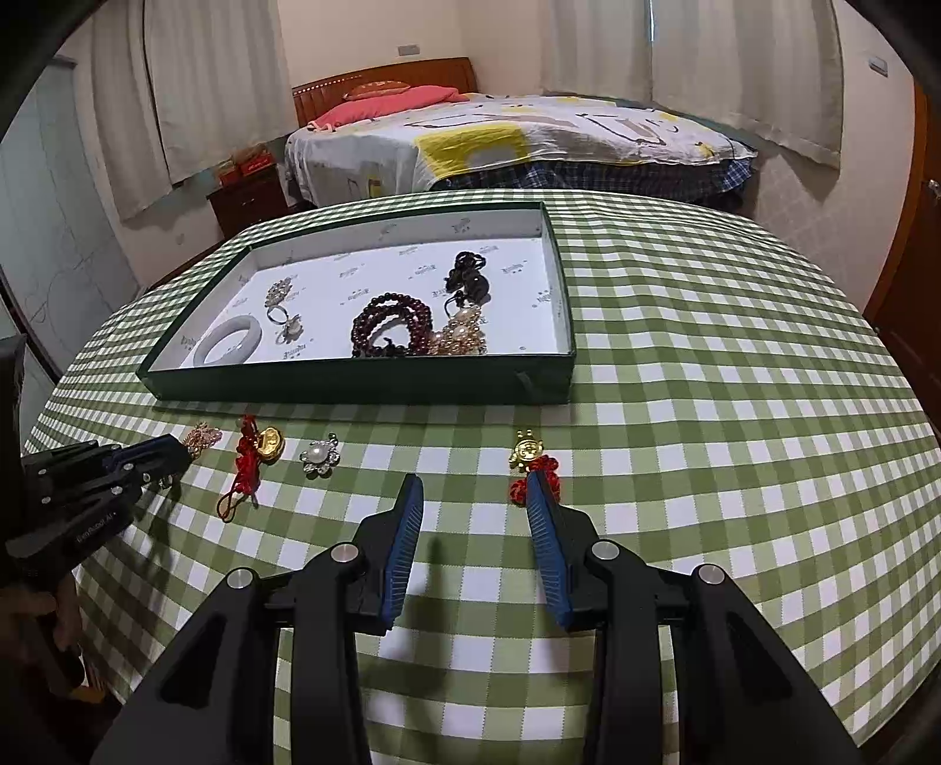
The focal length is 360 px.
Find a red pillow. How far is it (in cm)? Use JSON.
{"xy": [419, 96], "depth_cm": 160.0}
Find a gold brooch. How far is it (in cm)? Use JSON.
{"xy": [527, 447], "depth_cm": 16.2}
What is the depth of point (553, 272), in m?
0.24
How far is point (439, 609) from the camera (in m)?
0.12
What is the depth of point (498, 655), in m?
0.11
